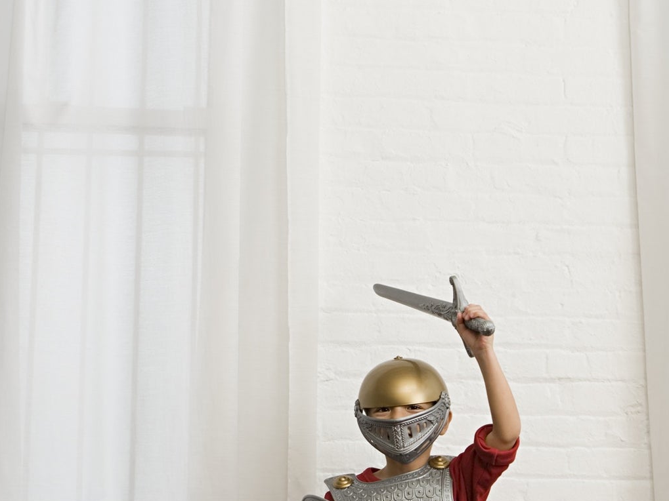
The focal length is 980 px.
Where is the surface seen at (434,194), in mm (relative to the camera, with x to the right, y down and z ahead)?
(237, -131, 2314)

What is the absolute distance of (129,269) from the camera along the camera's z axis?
2213 mm

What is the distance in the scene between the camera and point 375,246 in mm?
2281

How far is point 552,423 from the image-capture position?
7.38 ft

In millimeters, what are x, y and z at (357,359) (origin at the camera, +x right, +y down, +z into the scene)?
(53, 248, 2229)

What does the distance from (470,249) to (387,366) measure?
56 centimetres

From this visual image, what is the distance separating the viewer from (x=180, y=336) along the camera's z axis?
2194mm

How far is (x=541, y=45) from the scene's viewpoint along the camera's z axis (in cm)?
239

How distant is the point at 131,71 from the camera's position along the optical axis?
2285 mm

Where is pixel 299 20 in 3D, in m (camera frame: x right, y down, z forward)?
(-0.08, -0.53, 2.30)

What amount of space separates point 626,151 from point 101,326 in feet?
4.27

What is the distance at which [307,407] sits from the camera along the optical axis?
216cm

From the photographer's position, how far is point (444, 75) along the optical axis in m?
2.36

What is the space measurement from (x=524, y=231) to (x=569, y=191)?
0.15m

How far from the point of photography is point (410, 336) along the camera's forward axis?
2.24 m

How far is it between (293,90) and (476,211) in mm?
508

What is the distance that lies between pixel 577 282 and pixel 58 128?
125cm

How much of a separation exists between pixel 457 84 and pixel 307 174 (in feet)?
1.42
